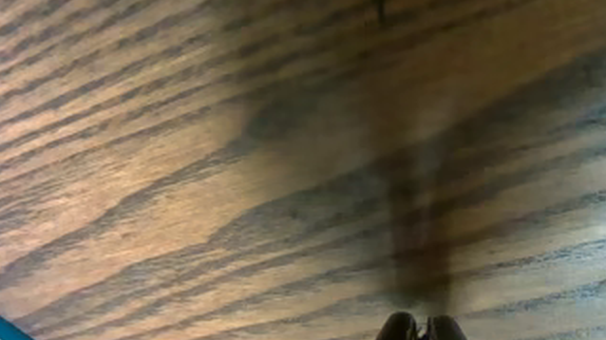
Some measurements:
range to the spot at pixel (44, 200) - 0.113 metres
the spot at pixel (151, 76) distance from lens - 0.081 metres
direct distance the spot at pixel (44, 200)–the spot at pixel (599, 82) - 0.091 metres
the spot at pixel (151, 76) ↔ the spot at pixel (576, 130) distance - 0.052 metres
the spot at pixel (576, 130) vs the spot at pixel (257, 234) farther - the spot at pixel (257, 234)
dist the spot at pixel (257, 234) to the spot at pixel (487, 133) - 0.044 metres
